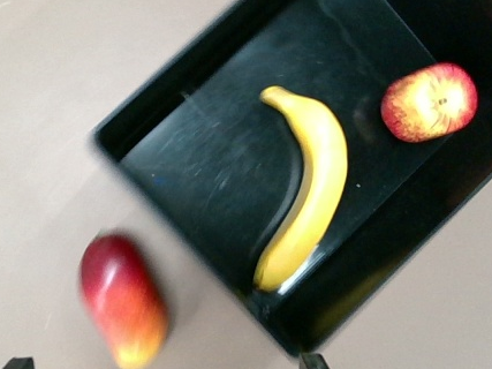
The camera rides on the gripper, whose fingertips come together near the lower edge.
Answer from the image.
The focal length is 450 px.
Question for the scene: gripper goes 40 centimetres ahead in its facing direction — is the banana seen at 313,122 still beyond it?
no
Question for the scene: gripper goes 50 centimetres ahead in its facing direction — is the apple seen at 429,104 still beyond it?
no
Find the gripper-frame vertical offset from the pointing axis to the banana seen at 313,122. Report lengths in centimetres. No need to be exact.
up 11 centimetres
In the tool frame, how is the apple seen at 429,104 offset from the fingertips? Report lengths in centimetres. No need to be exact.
right 21 centimetres, up 12 centimetres and forward 23 centimetres
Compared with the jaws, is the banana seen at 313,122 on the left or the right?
right
